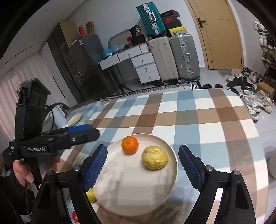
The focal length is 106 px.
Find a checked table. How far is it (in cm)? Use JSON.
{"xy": [198, 117], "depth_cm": 31.9}
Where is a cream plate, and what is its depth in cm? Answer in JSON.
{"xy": [131, 193], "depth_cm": 20.4}
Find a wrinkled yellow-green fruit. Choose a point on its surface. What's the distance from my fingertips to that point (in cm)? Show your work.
Where the fingertips would meet: at (143, 148), depth ≈ 12.9 cm
Wrinkled yellow-green fruit: at (154, 161), depth ≈ 21.5 cm
Forward = object depth − fingertip depth = 21.5 − 12.9 = 8.6 cm
Right of the fingertips ≈ 2.5 cm
Down from the fingertips ≈ 5.2 cm
Distance = √(forward² + right² + down²) = √(8.6² + 2.5² + 5.2²) = 10.4 cm
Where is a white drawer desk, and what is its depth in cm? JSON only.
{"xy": [138, 60], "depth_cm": 177.4}
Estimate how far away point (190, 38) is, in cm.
122.7
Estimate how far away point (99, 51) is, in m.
2.02
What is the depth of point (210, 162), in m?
0.20
